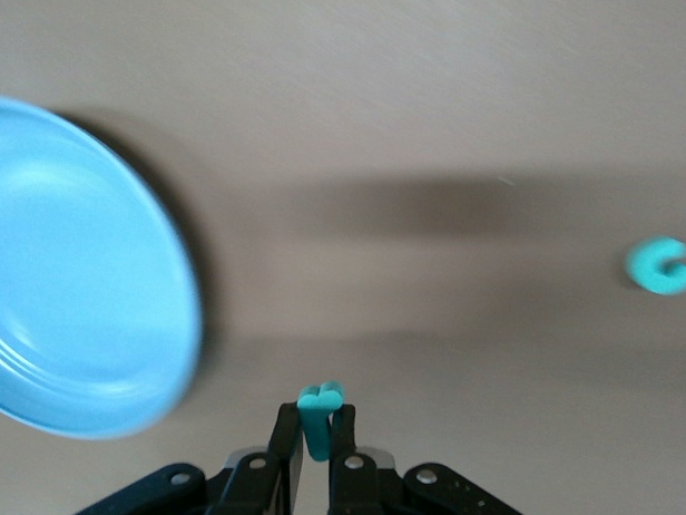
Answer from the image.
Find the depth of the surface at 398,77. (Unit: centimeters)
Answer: Around 19.3 cm.
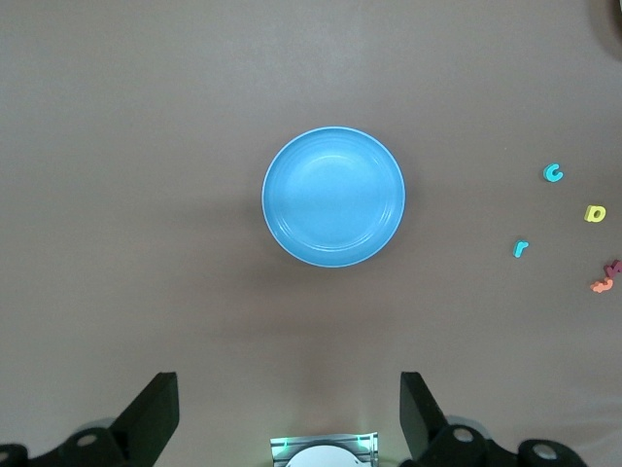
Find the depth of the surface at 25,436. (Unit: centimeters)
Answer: Around 66.3 cm.
